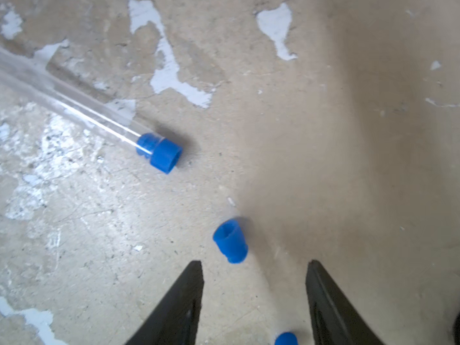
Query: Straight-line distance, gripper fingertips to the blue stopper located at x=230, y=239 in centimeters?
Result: 3.2 cm
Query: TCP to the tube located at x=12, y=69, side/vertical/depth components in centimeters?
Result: left: 12.3 cm, up: 7.3 cm, forward: 5.2 cm
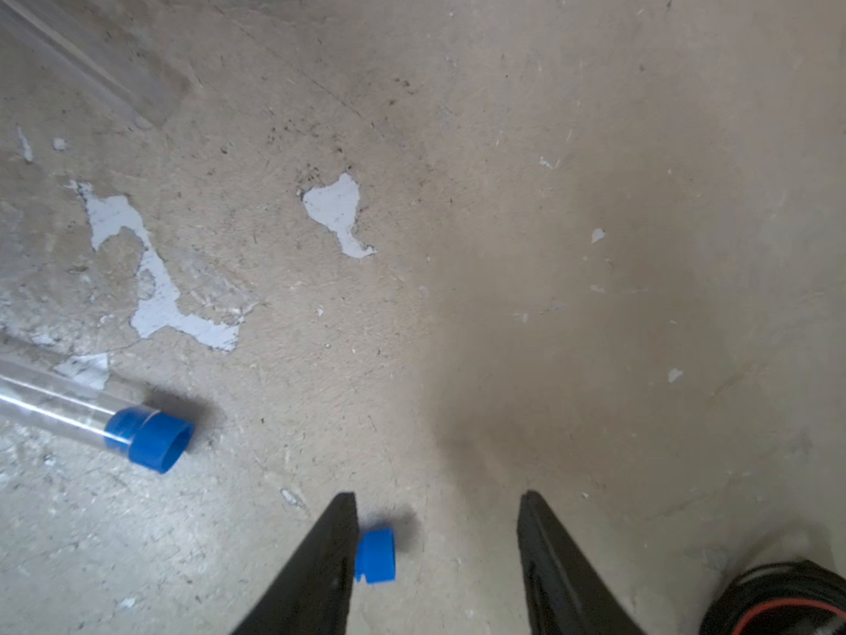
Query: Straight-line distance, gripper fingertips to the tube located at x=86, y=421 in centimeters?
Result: 11.9 cm
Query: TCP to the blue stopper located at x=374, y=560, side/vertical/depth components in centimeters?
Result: left: 2.2 cm, down: 4.4 cm, forward: 1.5 cm
